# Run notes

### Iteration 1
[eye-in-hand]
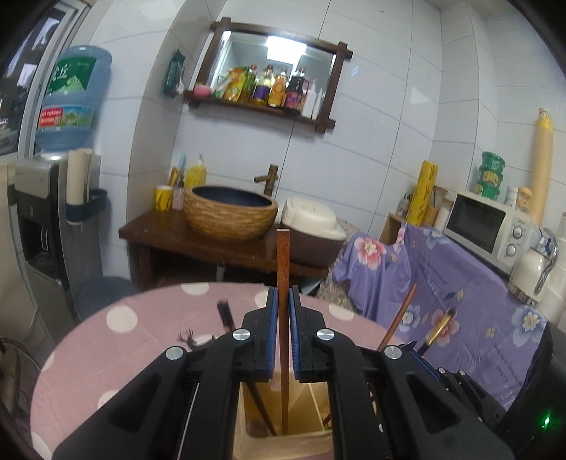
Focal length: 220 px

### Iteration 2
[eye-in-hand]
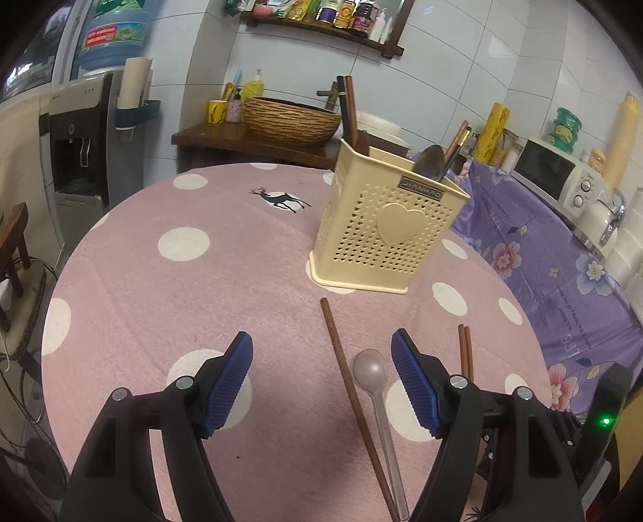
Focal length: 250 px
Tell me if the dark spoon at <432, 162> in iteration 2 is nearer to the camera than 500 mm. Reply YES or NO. YES
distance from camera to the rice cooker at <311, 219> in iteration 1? 662 mm
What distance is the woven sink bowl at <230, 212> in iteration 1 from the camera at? 680 mm
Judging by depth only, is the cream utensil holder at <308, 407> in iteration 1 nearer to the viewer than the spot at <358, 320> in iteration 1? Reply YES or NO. YES
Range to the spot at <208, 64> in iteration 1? 793 mm
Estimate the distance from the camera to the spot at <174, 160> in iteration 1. 973 mm
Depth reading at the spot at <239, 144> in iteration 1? 992 mm
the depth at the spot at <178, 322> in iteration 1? 357 mm
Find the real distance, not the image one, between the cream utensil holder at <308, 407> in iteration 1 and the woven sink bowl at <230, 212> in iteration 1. 603 mm
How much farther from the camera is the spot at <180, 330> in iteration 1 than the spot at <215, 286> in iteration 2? 105 mm
